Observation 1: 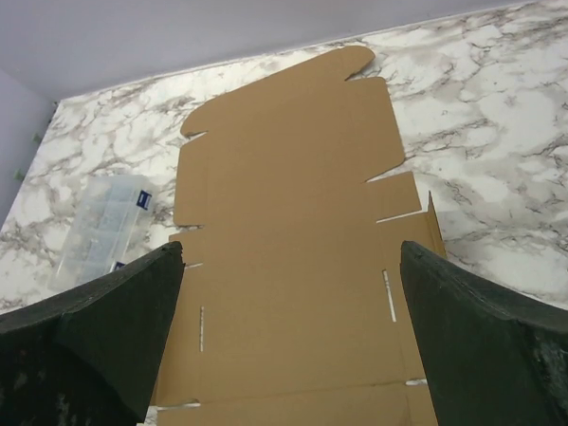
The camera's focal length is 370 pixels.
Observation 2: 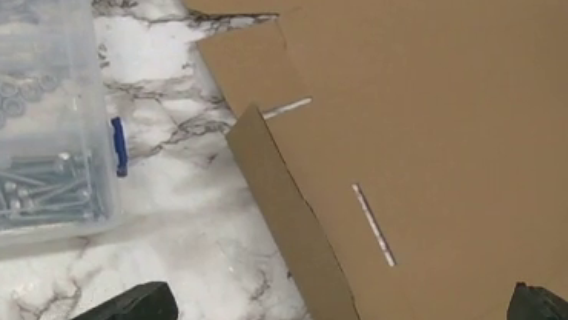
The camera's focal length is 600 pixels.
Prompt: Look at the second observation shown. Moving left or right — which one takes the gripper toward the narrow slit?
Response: right

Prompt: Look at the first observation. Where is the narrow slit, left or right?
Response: right

